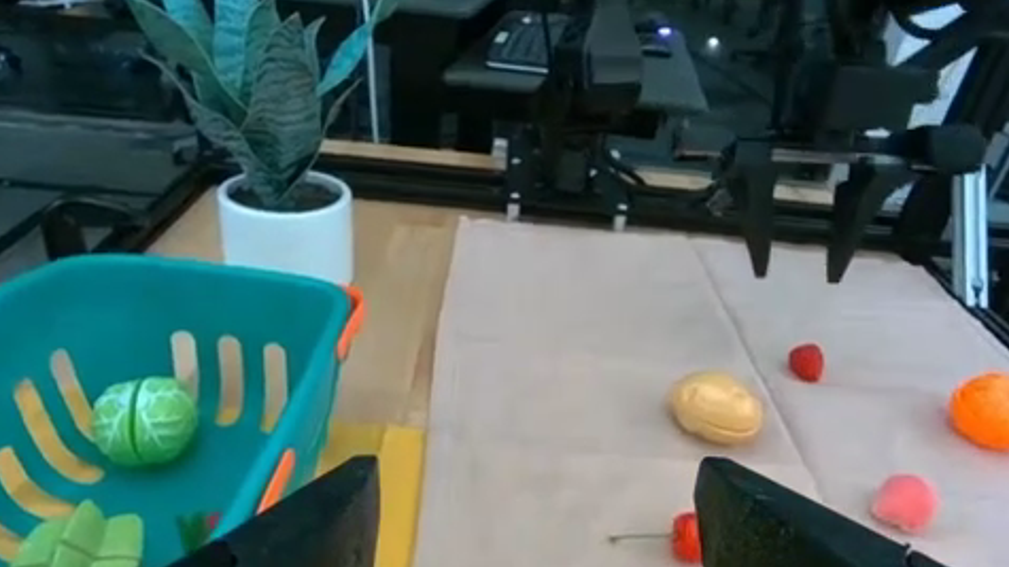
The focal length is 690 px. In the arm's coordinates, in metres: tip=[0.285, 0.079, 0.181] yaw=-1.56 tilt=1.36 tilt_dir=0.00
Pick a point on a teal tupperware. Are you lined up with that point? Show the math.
Teal tupperware: pixel (43, 381)
Where the gripper would land, going straight down: below the picture
Offset right in the picture ≈ -0.214 m
Offset up in the picture ≈ 0.197 m
Picture right, in the arm's axes = (cos(yaw), sin(yaw)) = (cos(-1.56), sin(-1.56)) = (0.011, -1.000)
Picture up, in the arm's axes = (-sin(yaw), cos(yaw)) = (1.000, 0.011)
Move = offset right × picture right + offset up × picture up = -0.214 × (0.011, -1.000) + 0.197 × (1.000, 0.011) = (0.195, 0.216) m
Target = tip + move = (0.285, 0.079) + (0.195, 0.216) = (0.480, 0.295) m
Distance to move = √(0.195² + 0.216²) = 0.291 m
Lined up (within 0.02 m)? 0.291 ≥ 0.02, so no
